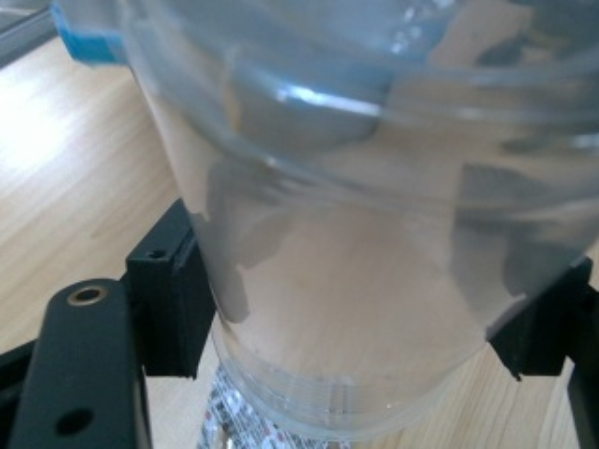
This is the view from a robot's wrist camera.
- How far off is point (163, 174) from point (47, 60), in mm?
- 194 millimetres.
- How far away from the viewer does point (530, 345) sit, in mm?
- 80 millimetres.
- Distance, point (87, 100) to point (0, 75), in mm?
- 93 millimetres.
